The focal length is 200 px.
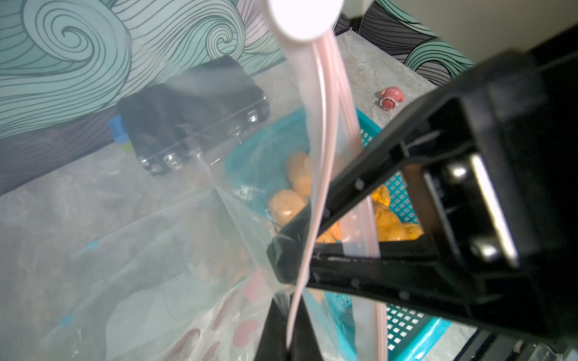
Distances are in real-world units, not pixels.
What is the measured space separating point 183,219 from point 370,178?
1.364 feet

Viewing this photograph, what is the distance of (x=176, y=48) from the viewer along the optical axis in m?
0.482

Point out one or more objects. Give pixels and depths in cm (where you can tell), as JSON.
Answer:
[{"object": "black case", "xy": [193, 118], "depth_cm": 45.1}, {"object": "clear zipper bag", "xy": [174, 238]}, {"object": "small pink toy", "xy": [391, 97], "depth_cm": 53.0}, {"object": "pink zip strip", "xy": [321, 131]}]

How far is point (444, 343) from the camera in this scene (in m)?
0.310

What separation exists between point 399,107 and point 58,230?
0.813 m

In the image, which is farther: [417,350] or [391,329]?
[391,329]

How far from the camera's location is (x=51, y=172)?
0.455 meters

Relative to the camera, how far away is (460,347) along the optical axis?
30.7 centimetres

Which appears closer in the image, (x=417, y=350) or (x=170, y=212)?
(x=417, y=350)

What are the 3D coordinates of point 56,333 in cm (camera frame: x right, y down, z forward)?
(-37.6, 23.2, 31.5)

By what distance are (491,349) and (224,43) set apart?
0.780 meters

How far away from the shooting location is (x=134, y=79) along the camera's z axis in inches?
18.55

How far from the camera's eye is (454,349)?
1.005 feet

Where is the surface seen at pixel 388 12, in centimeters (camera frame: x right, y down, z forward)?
(30.7, -48.5, 64.2)

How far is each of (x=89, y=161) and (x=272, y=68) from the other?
1.729ft

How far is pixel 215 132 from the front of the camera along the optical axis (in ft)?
1.485

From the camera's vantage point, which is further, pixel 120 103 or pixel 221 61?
pixel 221 61

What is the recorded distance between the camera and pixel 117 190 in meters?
0.432
